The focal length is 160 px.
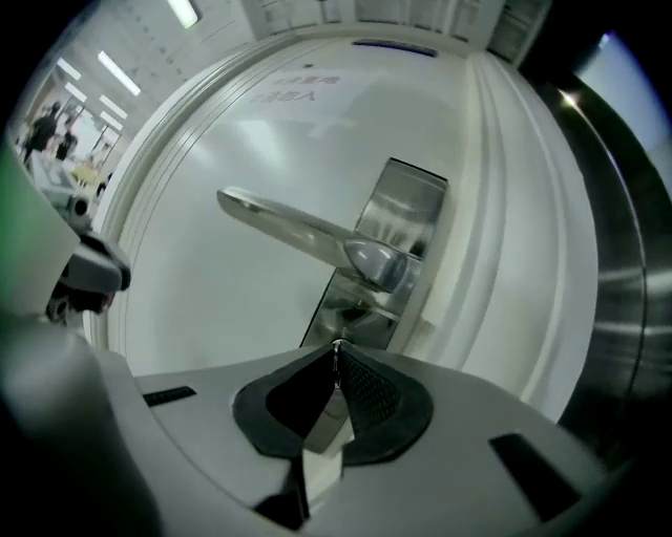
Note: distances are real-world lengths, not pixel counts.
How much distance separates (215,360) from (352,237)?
214 mm

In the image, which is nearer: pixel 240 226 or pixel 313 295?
pixel 313 295

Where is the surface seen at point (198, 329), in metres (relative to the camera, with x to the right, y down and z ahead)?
(-0.180, 0.081, 0.157)

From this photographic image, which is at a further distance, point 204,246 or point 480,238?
point 204,246

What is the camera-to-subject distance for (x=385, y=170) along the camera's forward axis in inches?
6.04

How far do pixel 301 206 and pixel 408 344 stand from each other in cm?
17.1

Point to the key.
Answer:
(337, 343)

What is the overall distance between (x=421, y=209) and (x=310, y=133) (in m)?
0.181

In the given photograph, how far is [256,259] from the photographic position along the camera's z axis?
161mm

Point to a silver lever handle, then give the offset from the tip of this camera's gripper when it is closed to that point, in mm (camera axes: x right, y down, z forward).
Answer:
[306, 231], offset (-11, -72, -23)

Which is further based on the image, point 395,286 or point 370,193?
point 370,193

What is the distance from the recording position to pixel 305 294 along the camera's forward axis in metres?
0.149

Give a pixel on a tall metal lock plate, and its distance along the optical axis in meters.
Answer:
[404, 209], 0.142 meters

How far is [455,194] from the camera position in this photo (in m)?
0.138

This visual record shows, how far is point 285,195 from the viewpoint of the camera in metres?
0.169

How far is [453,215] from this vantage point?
0.442 feet

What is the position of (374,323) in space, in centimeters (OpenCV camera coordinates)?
(2.9, 4.7, 12.6)

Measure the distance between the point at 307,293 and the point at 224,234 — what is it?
133 millimetres

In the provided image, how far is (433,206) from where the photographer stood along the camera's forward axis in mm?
139

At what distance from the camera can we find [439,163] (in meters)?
0.151
